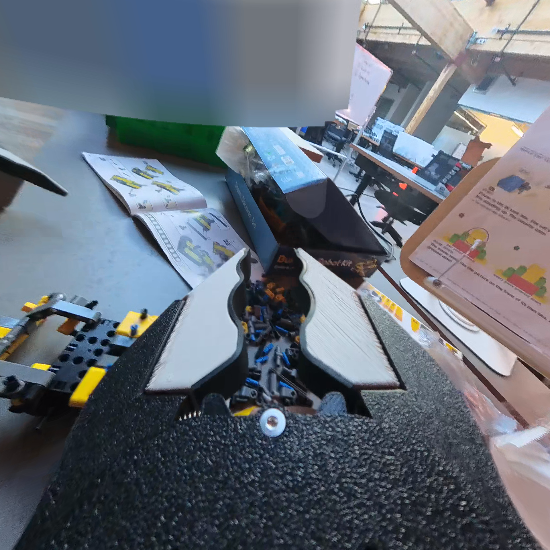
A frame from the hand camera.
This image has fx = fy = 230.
closest between pixel (421, 290) and pixel (410, 12): Pixel (421, 290)
real distance pixel (410, 12) to pixel (439, 301): 725.6 cm
camera-to-pixel (391, 151) distance: 413.8 cm
closer: pixel (439, 301) or pixel (144, 206): Pixel (144, 206)
nearest pick (pixel (371, 391), pixel (510, 1)): Pixel (371, 391)
3D dist pixel (510, 1) to pixel (421, 290): 864.7 cm
